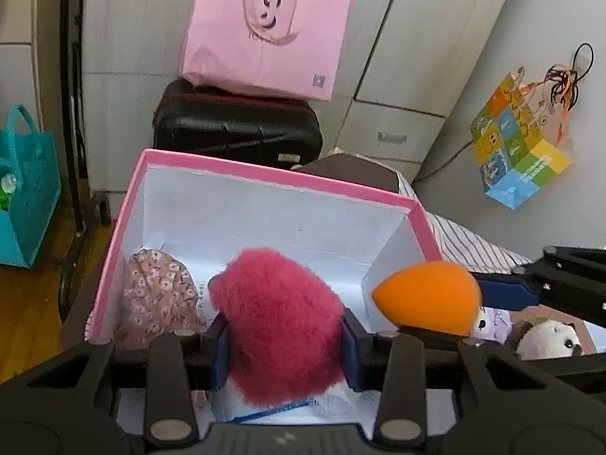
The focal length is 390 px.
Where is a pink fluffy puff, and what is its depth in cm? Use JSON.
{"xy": [275, 321], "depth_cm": 12.6}
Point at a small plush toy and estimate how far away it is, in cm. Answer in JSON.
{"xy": [546, 339], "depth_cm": 27.7}
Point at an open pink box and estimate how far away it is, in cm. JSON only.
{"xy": [273, 184], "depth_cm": 26.4}
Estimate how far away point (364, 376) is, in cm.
10.2
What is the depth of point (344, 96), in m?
0.989
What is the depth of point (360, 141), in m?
1.115
